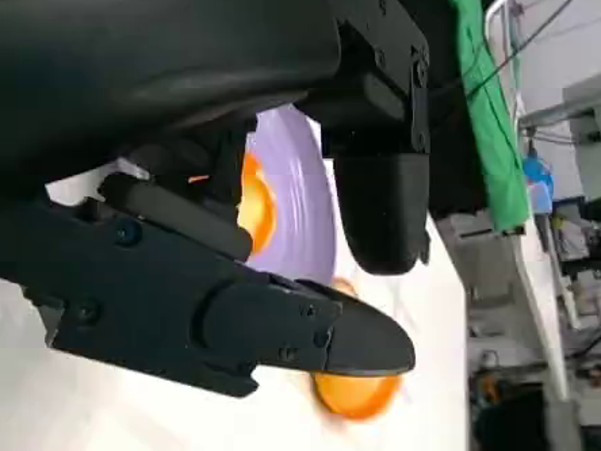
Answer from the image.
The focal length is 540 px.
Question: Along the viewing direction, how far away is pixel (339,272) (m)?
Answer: Somewhere near 0.449 meters.

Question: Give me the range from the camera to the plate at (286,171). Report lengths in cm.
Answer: About 39.4 centimeters.

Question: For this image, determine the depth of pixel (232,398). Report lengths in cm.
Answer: Its depth is about 29.9 centimeters.

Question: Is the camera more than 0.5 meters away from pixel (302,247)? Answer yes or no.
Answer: no

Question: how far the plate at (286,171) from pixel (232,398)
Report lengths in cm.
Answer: Best guess: 16.8 centimeters.

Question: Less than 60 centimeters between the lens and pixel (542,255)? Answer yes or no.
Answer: no

